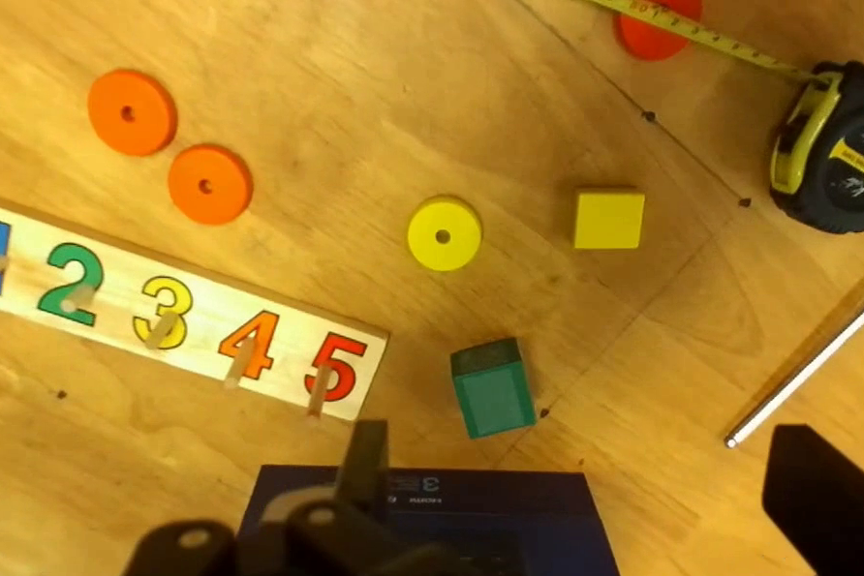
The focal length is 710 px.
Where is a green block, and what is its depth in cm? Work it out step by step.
Pixel: (496, 399)
Edge pixels: (481, 345), (503, 432)
Apparent span = sqrt((503 - 481)^2 + (432 - 345)^2) = 90 px
Actual span: about 4.8 cm
Depth = focal length * actual span / apparent span = 710 * 4.8 / 90 = 37.9 cm
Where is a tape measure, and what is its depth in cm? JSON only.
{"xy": [857, 156], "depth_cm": 31.2}
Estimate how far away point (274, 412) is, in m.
0.400
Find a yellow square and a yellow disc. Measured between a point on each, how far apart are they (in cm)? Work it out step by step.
Yellow square: pixel (609, 221), depth: about 34.5 cm
Yellow disc: pixel (446, 257), depth: about 35.1 cm
Difference across the image: about 8.1 cm
Depth difference = 35.1 - 34.5 = 0.6 cm
Straight-line distance = sqrt(difference across the image^2 + depth difference^2) = sqrt(8.1^2 + 0.6^2) = 8.1 cm
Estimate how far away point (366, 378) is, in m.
0.379
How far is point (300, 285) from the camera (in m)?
0.366
